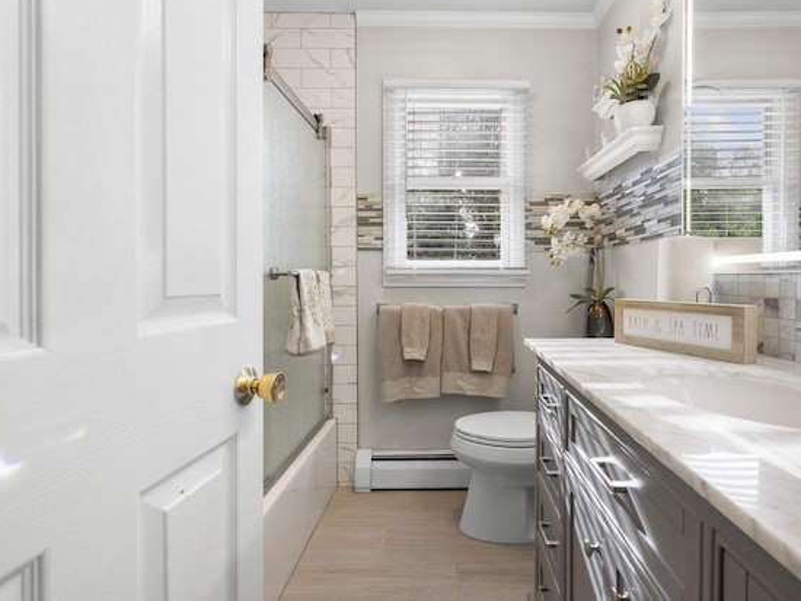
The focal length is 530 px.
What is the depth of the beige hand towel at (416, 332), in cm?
253.5
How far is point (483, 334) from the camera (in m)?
2.541
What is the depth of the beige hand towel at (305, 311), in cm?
188.8
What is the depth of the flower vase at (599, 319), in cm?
235.9
